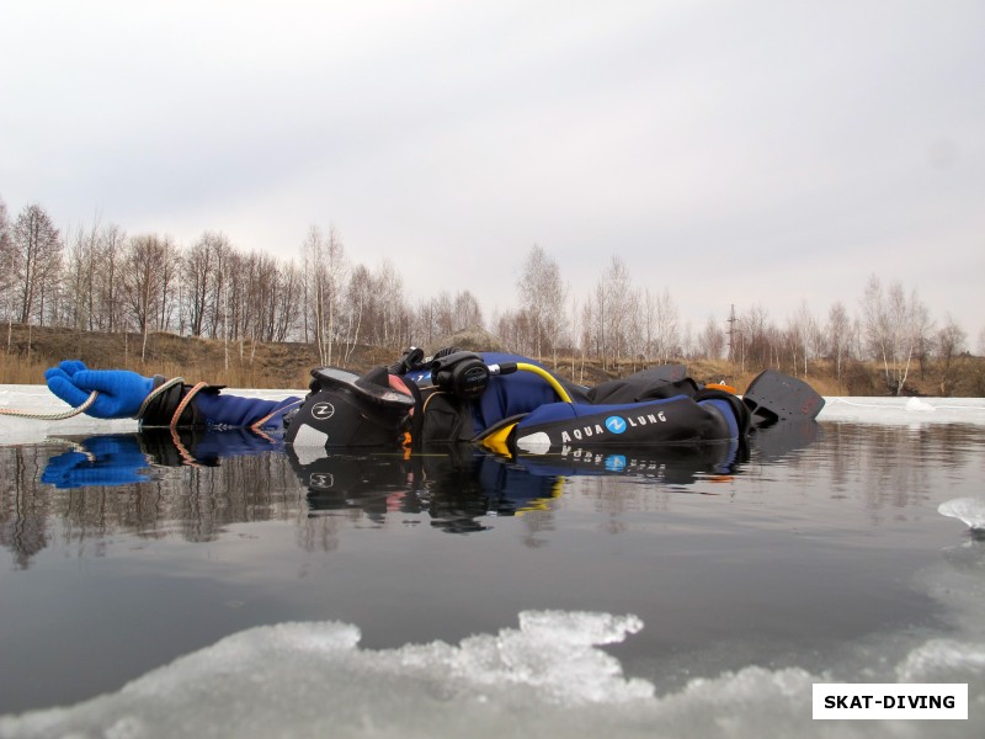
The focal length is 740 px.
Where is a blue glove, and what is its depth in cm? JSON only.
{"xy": [107, 386], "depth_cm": 179.1}
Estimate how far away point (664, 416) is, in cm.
158.7
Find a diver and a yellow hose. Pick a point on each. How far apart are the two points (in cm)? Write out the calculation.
Diver: pixel (451, 403), depth ≈ 166.9 cm
Yellow hose: pixel (547, 378), depth ≈ 168.4 cm
Offset across the image ≈ 22.3 cm
Depth offset = 168.4 - 166.9 = 1.5 cm
Distance = √(offset across the image² + depth offset²) = √(22.3² + 1.5²) = 22.4 cm
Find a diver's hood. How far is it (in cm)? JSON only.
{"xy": [350, 411], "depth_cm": 148.7}
